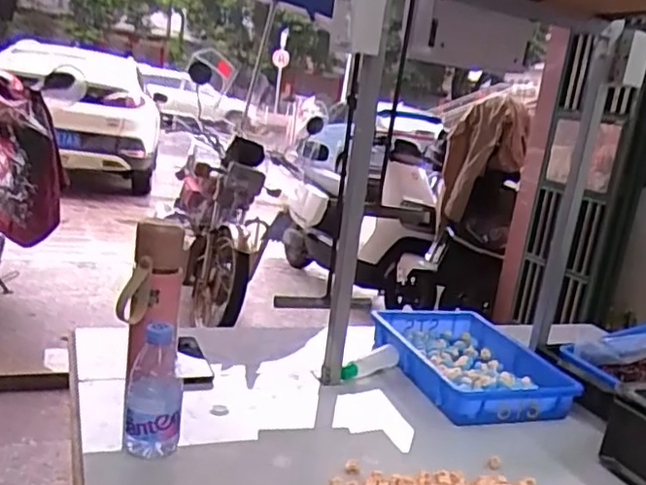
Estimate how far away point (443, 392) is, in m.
1.145
